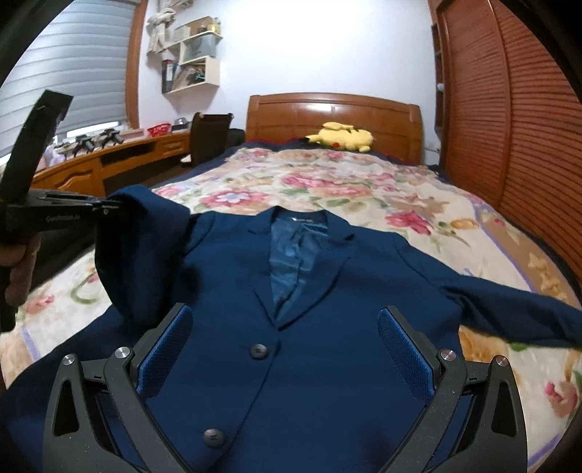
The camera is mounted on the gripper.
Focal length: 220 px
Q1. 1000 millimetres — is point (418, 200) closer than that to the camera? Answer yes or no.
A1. Yes.

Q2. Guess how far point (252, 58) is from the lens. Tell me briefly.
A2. Roughly 1498 millimetres from the viewpoint.

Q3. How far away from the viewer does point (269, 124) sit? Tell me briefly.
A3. The camera is 1668 millimetres from point (269, 124).

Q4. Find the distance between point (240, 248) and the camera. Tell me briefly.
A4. Depth: 360 millimetres.

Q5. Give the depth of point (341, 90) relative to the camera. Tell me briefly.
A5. It's 1486 millimetres away.

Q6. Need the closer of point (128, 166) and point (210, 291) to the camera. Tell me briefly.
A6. Should be point (210, 291).

